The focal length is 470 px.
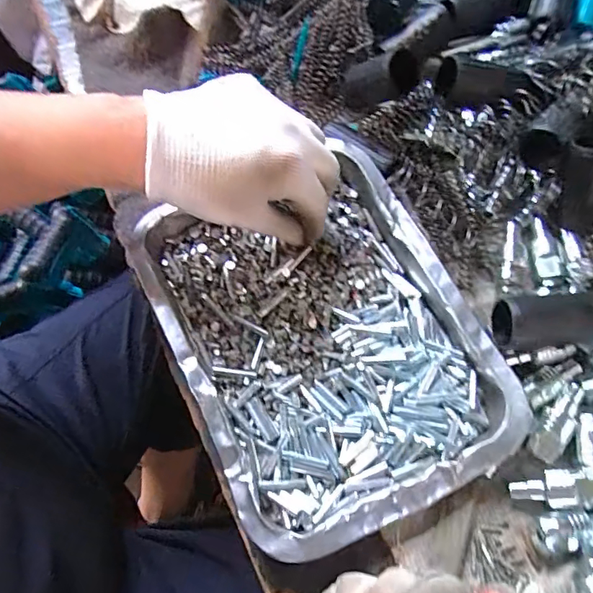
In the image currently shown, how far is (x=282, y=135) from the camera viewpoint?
0.922ft

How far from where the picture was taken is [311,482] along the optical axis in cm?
27.0

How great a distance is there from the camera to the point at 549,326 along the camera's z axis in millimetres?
284

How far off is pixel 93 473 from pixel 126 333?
15.6 centimetres

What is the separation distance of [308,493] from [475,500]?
0.103 meters

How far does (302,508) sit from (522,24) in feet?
1.448

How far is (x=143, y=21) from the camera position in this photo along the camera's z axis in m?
0.458

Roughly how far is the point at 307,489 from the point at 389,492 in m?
0.048

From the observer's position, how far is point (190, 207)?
297 mm

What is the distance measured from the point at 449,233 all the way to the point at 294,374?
157 millimetres

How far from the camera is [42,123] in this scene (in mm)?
289

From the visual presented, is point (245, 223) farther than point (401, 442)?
Yes

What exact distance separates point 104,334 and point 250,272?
0.269 meters

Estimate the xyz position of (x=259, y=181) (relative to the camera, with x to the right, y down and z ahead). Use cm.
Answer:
(-2.1, -6.6, 28.6)

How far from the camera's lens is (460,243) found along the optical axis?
13.85 inches

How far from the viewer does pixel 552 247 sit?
341 millimetres

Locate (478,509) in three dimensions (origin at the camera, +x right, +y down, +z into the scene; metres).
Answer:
(0.111, 0.130, 0.271)

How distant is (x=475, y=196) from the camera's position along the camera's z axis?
1.196ft

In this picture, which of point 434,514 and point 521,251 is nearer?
point 434,514

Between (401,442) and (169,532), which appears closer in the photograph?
(401,442)

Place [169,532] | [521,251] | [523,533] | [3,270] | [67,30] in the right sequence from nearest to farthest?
[523,533]
[521,251]
[169,532]
[67,30]
[3,270]

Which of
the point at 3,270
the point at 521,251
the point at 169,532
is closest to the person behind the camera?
the point at 521,251

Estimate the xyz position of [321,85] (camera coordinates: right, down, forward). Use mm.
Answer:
(24, -185, 438)
